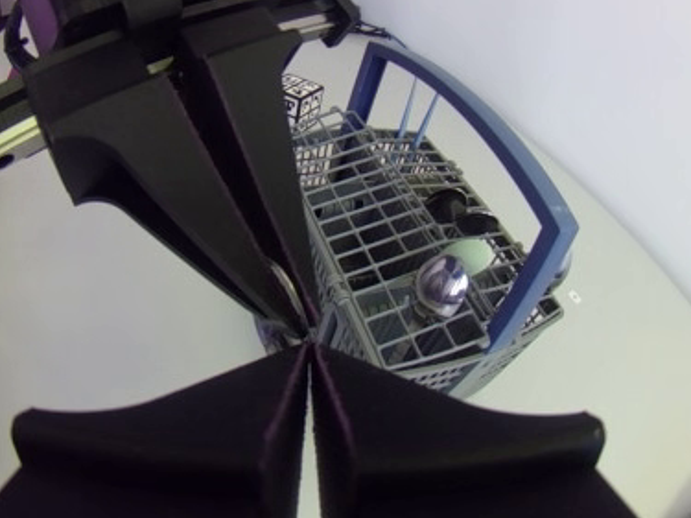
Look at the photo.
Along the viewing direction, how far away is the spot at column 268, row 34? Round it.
11 cm.

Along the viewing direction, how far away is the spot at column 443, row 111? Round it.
72 cm.

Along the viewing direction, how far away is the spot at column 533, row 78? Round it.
69 cm.

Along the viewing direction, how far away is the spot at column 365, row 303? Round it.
23 cm.

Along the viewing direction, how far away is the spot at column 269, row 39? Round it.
10 cm.

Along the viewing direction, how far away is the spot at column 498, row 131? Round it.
19 cm.

